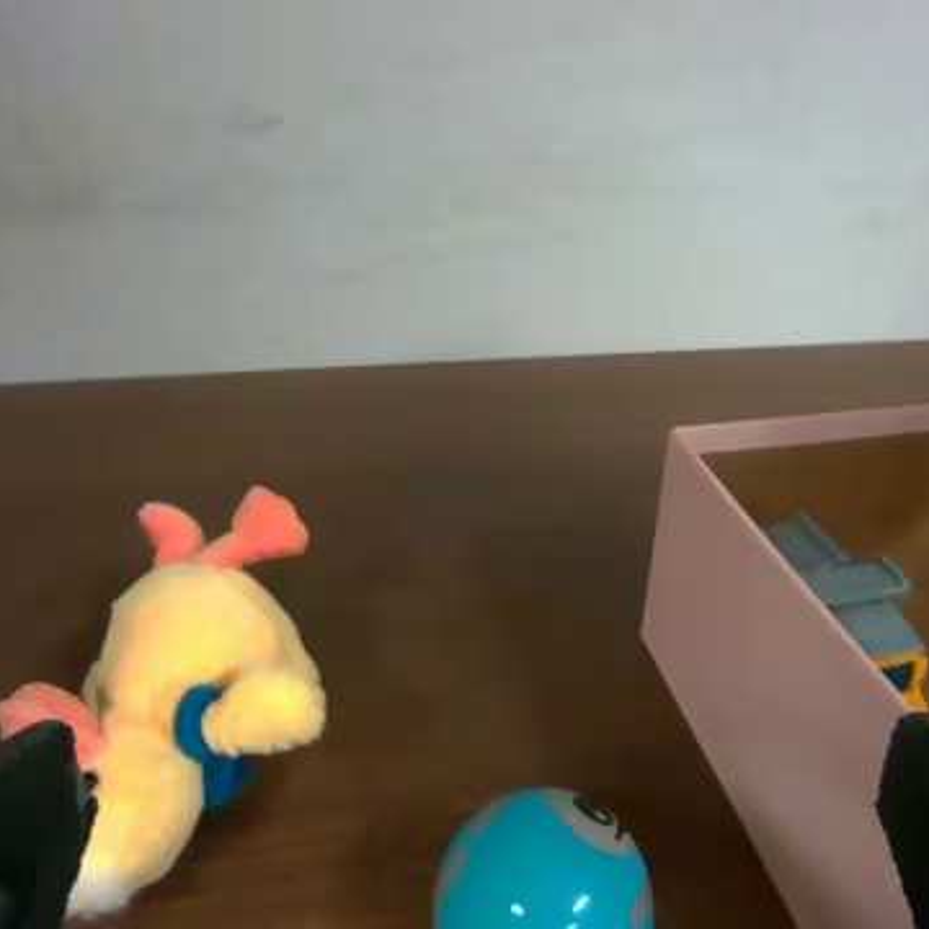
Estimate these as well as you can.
Question: Output the position of the duck minus the position of the fingertips, along camera axes x right, y down, z forward, in cm.
Answer: -9.2, 3.9, 17.0

Question: What are the components, in cm, of the vector that starts at the fingertips and ends at the ball? Use camera axes x right, y down, z forward.
Answer: 1.3, 6.5, 11.2

